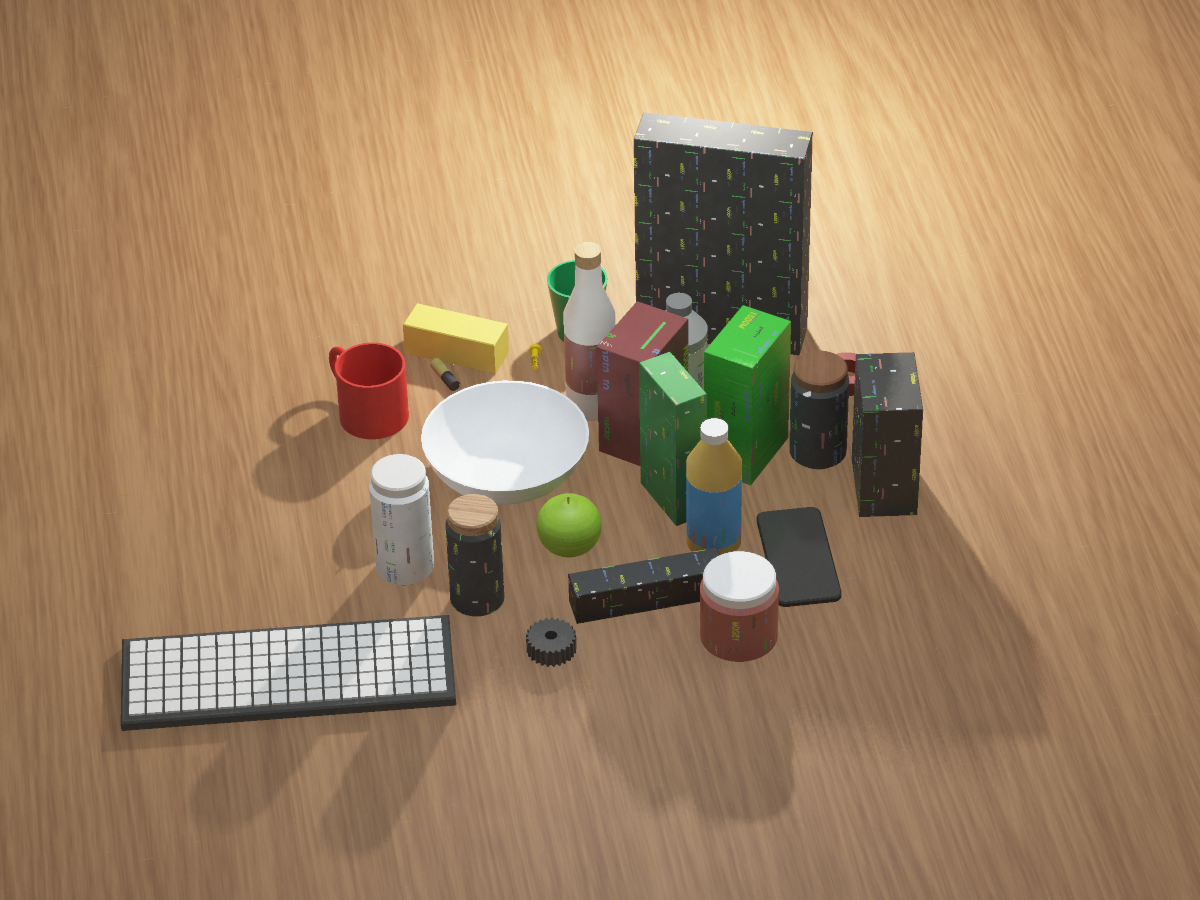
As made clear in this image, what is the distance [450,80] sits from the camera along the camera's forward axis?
181.38 inches

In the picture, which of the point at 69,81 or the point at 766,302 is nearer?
the point at 766,302

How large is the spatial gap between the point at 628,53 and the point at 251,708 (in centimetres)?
129.0

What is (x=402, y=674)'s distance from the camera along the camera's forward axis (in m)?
3.754

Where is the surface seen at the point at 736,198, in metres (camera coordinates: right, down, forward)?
(0.158, -0.291, 4.034)

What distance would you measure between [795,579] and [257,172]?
40.02 inches

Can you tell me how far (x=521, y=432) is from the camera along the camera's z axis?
405.5 cm

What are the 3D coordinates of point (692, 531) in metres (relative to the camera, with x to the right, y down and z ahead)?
(0.103, 0.091, 3.895)

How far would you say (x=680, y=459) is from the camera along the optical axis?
3883mm

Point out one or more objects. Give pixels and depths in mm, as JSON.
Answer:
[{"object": "phone", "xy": [799, 556], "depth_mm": 3895}]

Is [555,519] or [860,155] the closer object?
[555,519]

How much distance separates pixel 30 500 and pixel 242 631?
35.2 centimetres

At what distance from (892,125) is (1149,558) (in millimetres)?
856

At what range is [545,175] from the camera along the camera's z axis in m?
4.447

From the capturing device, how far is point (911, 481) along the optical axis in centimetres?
391.9

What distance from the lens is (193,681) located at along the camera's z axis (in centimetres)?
375.2

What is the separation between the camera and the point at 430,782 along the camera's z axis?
3.658 meters

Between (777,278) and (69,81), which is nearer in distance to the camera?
(777,278)
